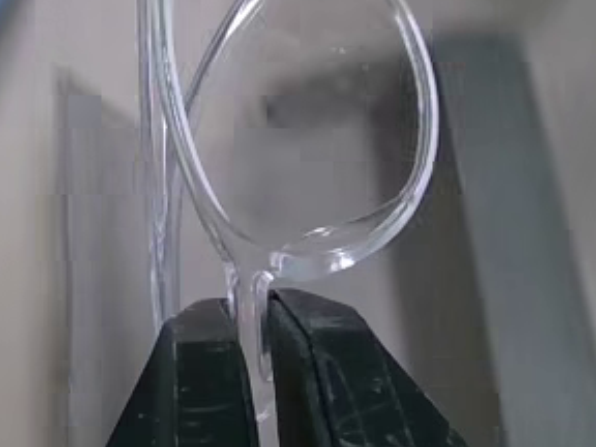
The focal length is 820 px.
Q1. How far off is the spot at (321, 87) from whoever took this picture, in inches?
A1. I'd estimate 7.8 inches.

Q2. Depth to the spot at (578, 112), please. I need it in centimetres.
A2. Around 19.0 centimetres.

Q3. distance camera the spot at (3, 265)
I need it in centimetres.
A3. Its depth is about 20.8 centimetres.

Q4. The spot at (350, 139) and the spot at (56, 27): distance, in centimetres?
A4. Roughly 9.4 centimetres.

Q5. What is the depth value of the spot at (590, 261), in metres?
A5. Somewhere near 0.181 metres.

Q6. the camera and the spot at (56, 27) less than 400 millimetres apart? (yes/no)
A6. Yes

